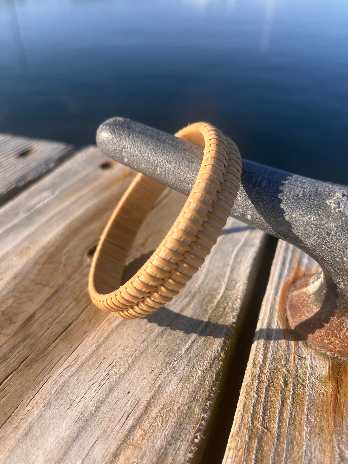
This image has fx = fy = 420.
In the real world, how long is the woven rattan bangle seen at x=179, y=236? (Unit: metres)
0.070m, roughly.
